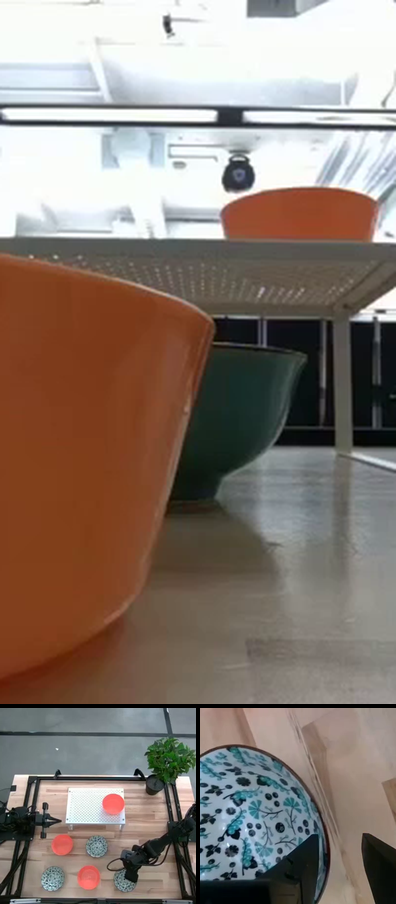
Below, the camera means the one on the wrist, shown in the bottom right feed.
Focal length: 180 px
Looking at the image, how far left or right of the fingertips is the speckled bowl seen at (245, 815)?
Roughly 77 millimeters to the left for the speckled bowl seen at (245, 815).

Forward gap along the tool axis between gripper tips and the speckled bowl seen at (245, 815)?
About 46 millimeters along the axis.

